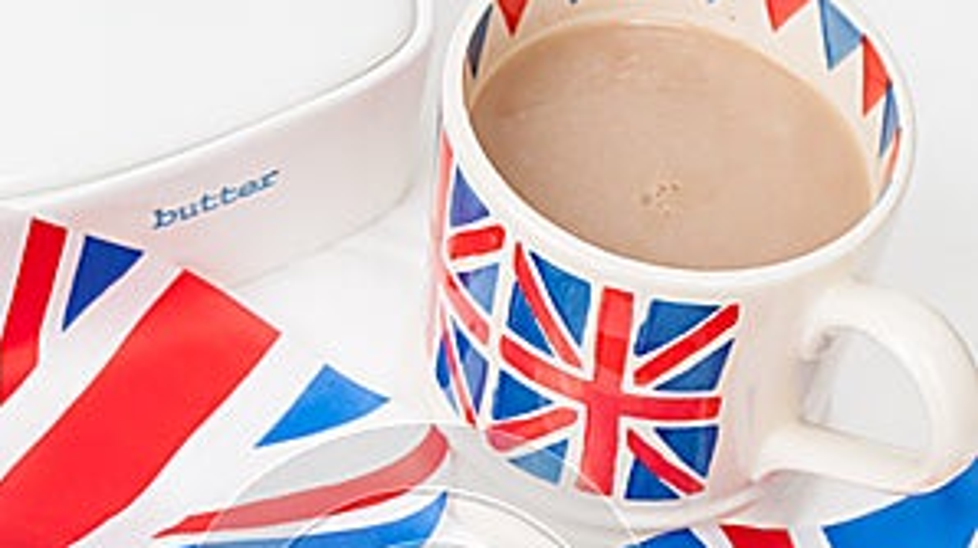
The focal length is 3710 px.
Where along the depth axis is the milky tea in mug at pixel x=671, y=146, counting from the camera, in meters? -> About 0.783 m.
